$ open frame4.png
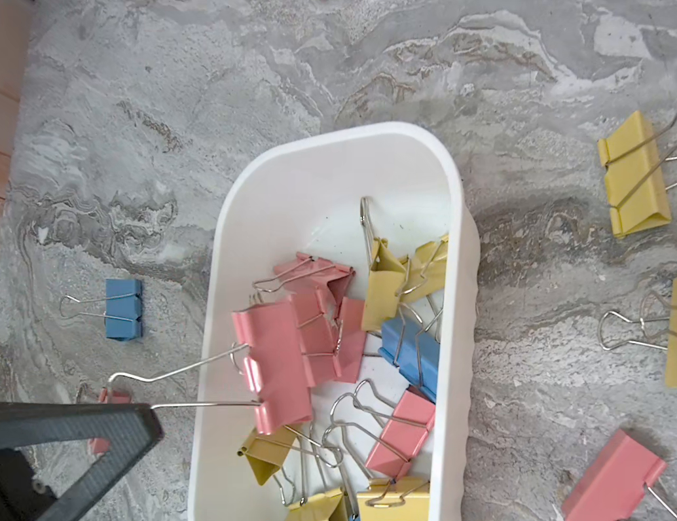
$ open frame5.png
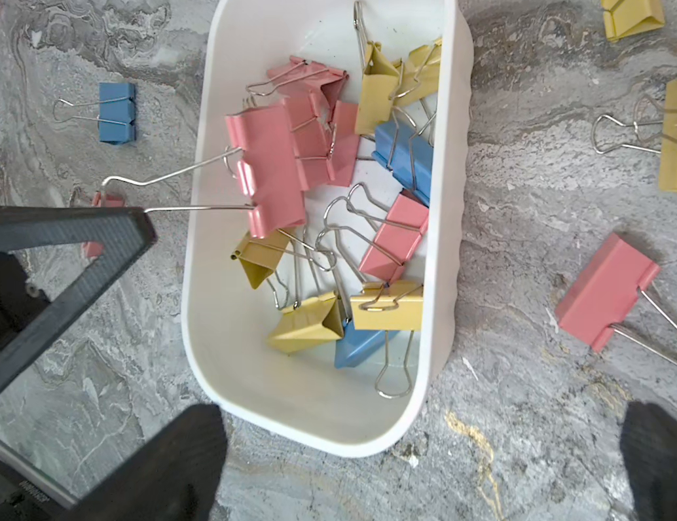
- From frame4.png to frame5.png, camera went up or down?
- Down
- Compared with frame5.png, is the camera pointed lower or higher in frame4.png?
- Higher
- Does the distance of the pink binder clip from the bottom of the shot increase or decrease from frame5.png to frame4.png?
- Decrease
